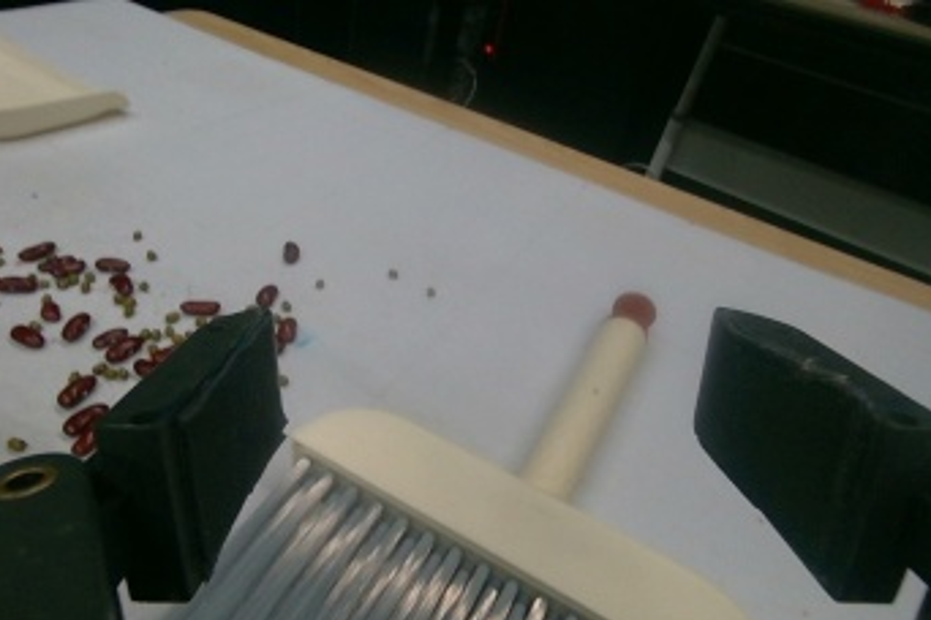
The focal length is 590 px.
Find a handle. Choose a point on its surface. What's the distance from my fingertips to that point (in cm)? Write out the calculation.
Where the fingertips would meet: pixel (489, 360), depth ~ 11.2 cm
Handle: pixel (553, 469), depth ~ 23.3 cm
Ahead = object depth - fingertip depth = 23.3 - 11.2 = 12.1 cm
Right of the fingertips ~ 3.5 cm
Down from the fingertips ~ 5.0 cm
Distance = sqrt(ahead**2 + right**2 + down**2) = sqrt(12.1**2 + 3.5**2 + 5.0**2) = 13.6 cm
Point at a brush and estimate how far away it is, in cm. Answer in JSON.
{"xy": [406, 550], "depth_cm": 19.7}
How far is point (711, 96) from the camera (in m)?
1.505
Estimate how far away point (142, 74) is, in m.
0.458
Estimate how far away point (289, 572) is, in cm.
18.5
